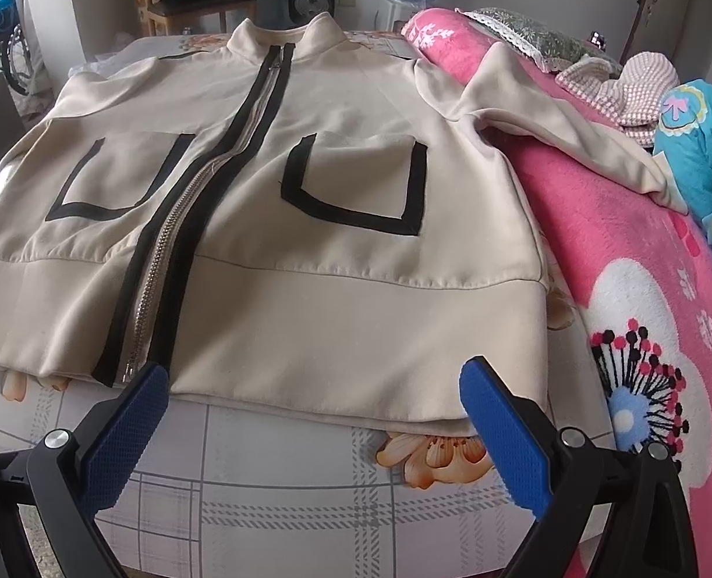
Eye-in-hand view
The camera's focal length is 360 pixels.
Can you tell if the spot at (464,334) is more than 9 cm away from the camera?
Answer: Yes
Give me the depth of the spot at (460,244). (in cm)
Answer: Somewhere near 26.1 cm.
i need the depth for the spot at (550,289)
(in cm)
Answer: About 23.7 cm.
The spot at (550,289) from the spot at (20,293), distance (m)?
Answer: Approximately 0.400 m.
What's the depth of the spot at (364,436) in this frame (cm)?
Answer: The spot at (364,436) sits about 18.8 cm away.
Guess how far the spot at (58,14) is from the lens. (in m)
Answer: Around 0.818 m.
